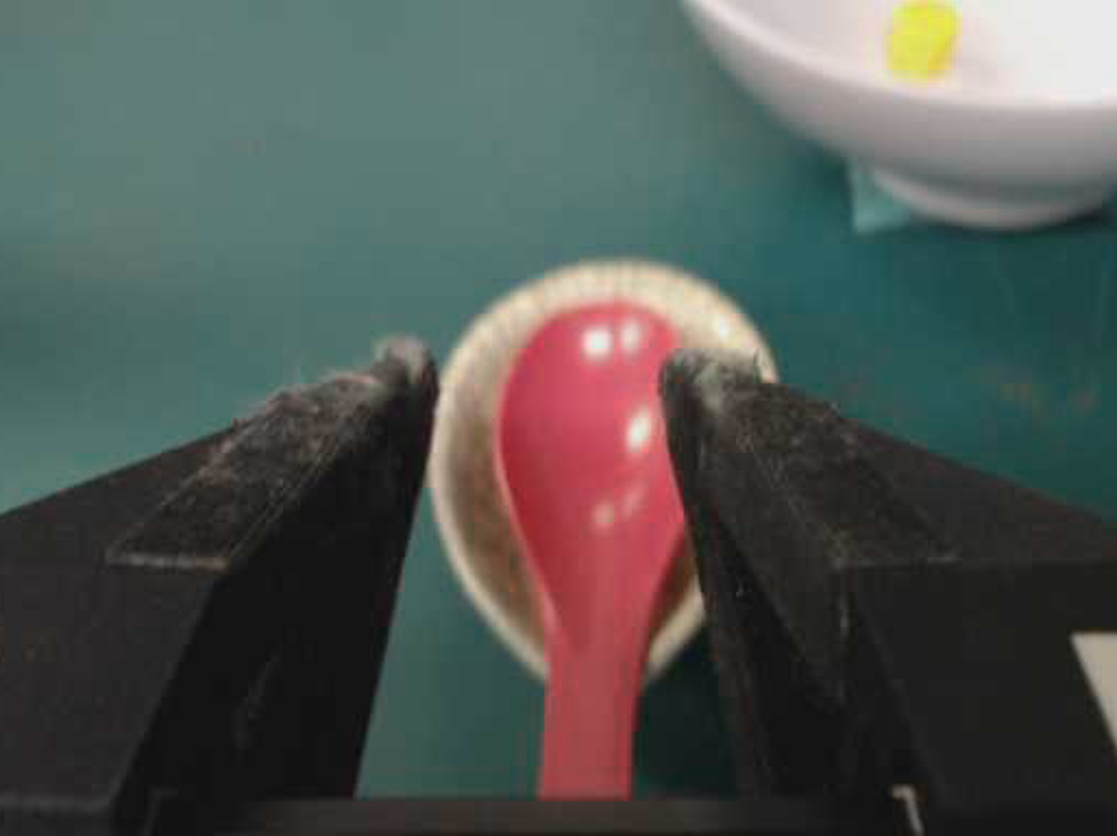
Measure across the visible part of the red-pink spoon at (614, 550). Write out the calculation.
Real span ≈ 2.5 cm
Edges: (525, 553), (675, 548)
Span in the image = sqrt((675 - 525)^2 + (553 - 548)^2) = 150 px
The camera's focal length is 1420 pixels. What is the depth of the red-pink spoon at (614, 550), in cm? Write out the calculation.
Depth = focal length * real span / span in the image = 1420 * 2.5 / 150 = 23.7 cm
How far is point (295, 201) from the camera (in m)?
0.35
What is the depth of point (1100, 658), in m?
0.08
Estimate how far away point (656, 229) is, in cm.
32.6
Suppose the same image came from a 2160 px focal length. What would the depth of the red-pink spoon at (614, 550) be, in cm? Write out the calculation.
Depth = focal length * real span / span in the image = 2160 * 2.5 / 150 = 36.0 cm
